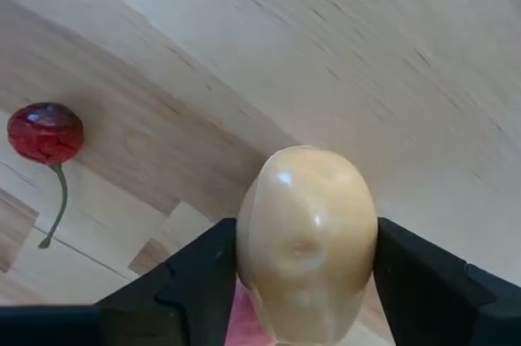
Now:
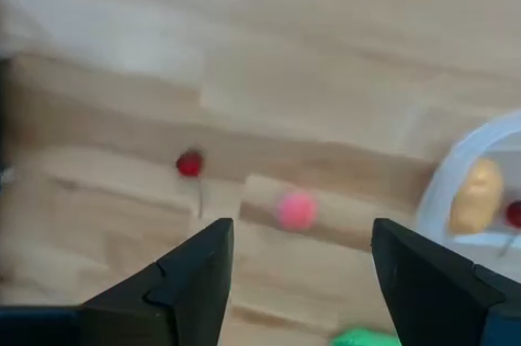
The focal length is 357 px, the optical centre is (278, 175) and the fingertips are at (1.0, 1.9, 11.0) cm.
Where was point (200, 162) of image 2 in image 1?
[72, 138]
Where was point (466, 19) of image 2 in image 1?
out of view
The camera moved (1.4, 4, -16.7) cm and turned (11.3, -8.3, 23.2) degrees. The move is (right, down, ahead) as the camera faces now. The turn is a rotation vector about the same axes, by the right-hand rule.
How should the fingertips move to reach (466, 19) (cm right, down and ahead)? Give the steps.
In image 1: out of view, so can't triangulate
Estimated depth ≈ 24.2 cm
Right of the camera ≈ 13.0 cm
Down from the camera ≈ -10.8 cm
From the fingertips = (right, down, depth) − fingertips = (13.0, -10.8, 24.2) − (1.0, 1.9, 11.0) = (12.0, -12.7, 13.2) cm
Would the fingertips close on that exact spot? no
